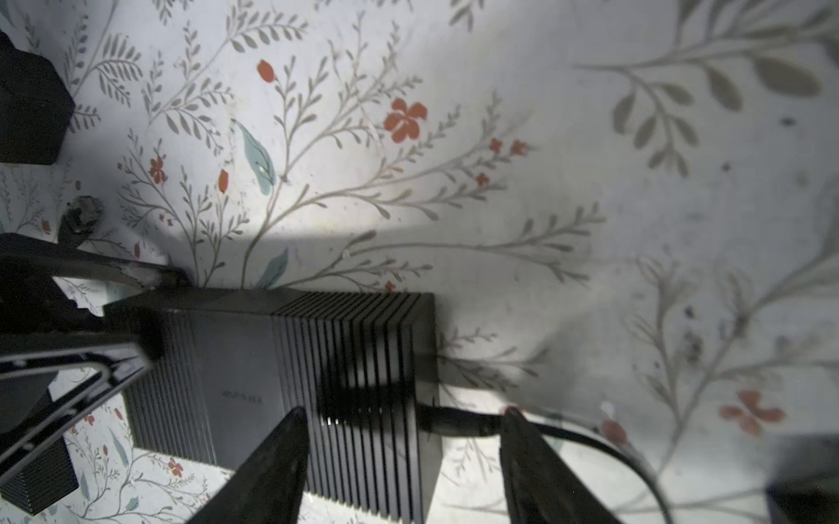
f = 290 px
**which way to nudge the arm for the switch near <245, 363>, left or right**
left

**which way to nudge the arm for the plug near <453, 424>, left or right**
right

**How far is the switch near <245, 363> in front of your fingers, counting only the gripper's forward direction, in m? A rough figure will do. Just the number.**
0.02

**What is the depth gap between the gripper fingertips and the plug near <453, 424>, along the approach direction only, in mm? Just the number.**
7

